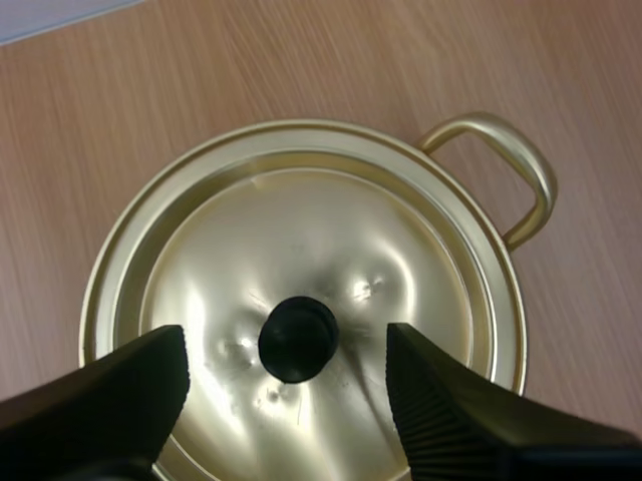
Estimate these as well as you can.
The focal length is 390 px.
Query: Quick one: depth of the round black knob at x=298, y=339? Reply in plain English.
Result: The round black knob at x=298, y=339 sits 127 mm from the camera.
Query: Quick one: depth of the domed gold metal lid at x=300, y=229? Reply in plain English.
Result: The domed gold metal lid at x=300, y=229 sits 157 mm from the camera.
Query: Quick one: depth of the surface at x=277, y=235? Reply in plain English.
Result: The surface at x=277, y=235 sits 157 mm from the camera.
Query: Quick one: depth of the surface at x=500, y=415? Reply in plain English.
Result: The surface at x=500, y=415 sits 61 mm from the camera.
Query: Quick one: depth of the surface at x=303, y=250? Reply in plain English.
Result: The surface at x=303, y=250 sits 155 mm from the camera.
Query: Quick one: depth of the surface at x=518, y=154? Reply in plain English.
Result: The surface at x=518, y=154 sits 132 mm from the camera.
